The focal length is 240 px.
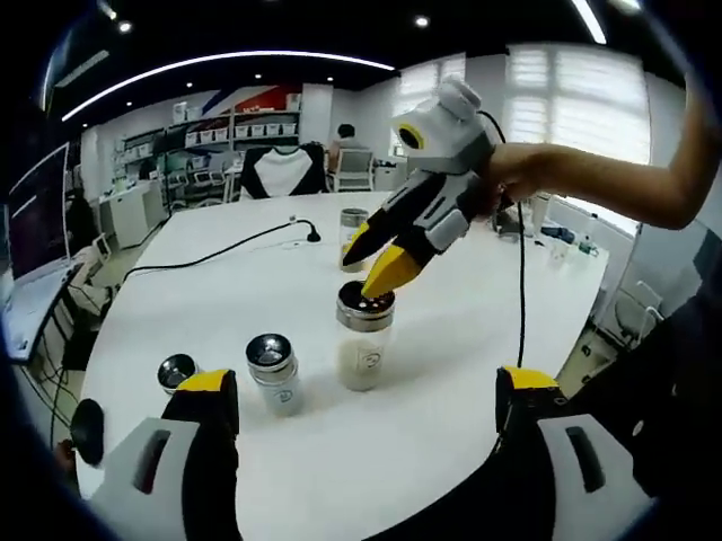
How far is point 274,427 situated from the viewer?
0.192m

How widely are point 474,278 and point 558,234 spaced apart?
0.884m

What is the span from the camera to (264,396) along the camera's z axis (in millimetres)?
190

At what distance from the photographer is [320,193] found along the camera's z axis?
3.879ft

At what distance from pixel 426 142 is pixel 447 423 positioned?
281 millimetres

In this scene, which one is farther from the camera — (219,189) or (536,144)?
(219,189)

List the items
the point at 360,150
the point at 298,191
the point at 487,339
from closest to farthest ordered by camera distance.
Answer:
the point at 487,339
the point at 298,191
the point at 360,150

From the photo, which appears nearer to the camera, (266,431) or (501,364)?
(266,431)

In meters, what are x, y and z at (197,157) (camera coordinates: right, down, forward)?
(-3.444, -2.237, 3.470)

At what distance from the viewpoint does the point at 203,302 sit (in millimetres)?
347

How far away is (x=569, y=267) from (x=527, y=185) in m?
0.756

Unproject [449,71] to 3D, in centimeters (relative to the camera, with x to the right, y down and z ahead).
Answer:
(114.0, -278.3, 234.6)

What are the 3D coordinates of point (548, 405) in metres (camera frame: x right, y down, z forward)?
(0.070, 0.053, 0.060)

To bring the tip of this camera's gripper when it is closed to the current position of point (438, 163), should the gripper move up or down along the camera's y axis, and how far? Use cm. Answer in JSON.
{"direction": "up", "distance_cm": 14.1}

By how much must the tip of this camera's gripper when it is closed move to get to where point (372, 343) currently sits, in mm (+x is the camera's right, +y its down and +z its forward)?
(6, 19, 89)

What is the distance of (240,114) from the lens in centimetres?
351.7

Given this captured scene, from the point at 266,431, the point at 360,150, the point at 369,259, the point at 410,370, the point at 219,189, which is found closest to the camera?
the point at 266,431

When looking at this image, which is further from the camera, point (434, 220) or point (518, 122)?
point (518, 122)

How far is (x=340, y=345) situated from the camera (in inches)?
8.95

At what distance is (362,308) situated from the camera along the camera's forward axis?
19.8 cm

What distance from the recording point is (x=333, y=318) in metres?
0.362

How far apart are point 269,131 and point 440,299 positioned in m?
4.992

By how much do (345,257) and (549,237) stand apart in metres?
1.215

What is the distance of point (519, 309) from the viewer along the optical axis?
0.412m

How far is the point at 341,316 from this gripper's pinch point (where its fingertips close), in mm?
86

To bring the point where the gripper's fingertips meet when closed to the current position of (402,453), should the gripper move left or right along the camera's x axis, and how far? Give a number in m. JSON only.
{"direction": "right", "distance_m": 0.036}

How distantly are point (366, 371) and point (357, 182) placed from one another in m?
2.828
